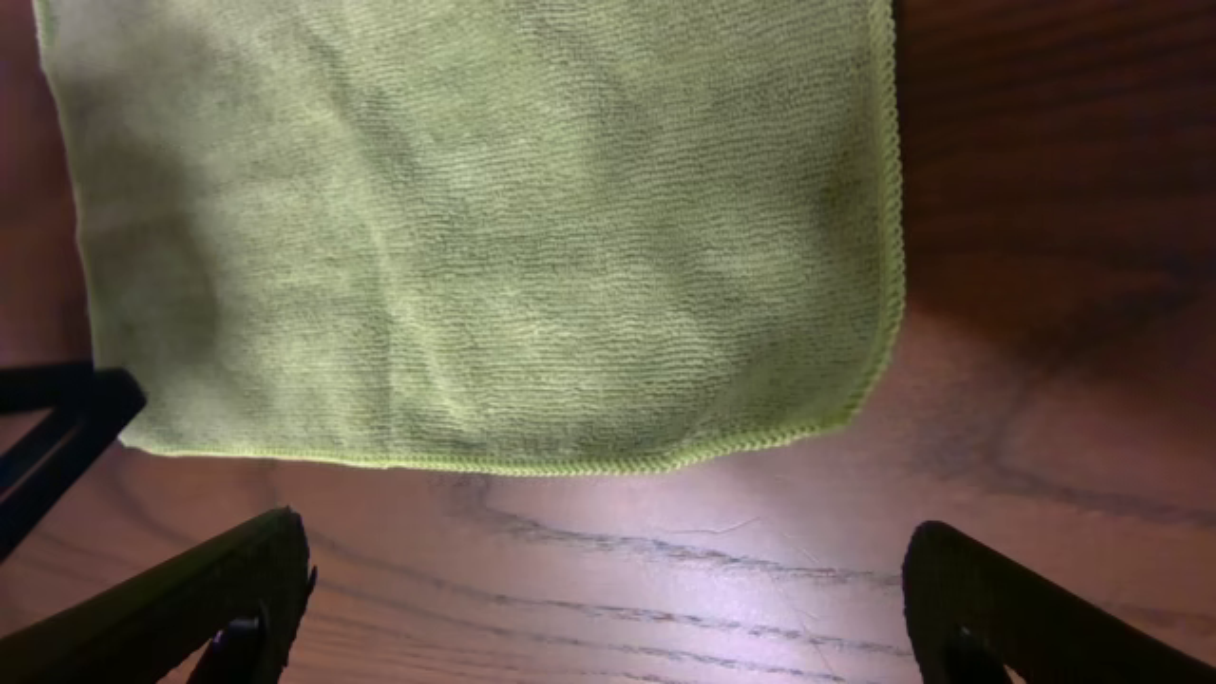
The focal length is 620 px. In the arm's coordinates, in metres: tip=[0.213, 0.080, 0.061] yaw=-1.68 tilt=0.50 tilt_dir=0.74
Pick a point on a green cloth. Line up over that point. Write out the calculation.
Green cloth: at (491, 228)
Where the gripper would land: (689, 466)
Gap right in the image ~ -0.065 m
Gap up in the image ~ 0.057 m
Image right, in the arm's axes = (cos(yaw), sin(yaw)) = (cos(-1.68), sin(-1.68)) = (-0.109, -0.994)
Image up, in the arm's axes = (-sin(yaw), cos(yaw)) = (0.994, -0.109)
Move = gap right * image right + gap up * image up = -0.065 * (-0.109, -0.994) + 0.057 * (0.994, -0.109) = (0.064, 0.058) m
New position = tip + move = (0.213, 0.080) + (0.064, 0.058) = (0.277, 0.138) m
Length of the move = sqrt(0.064**2 + 0.058**2) = 0.086 m
Lined up already (within 0.02 m)? 0.086 >= 0.02, so no
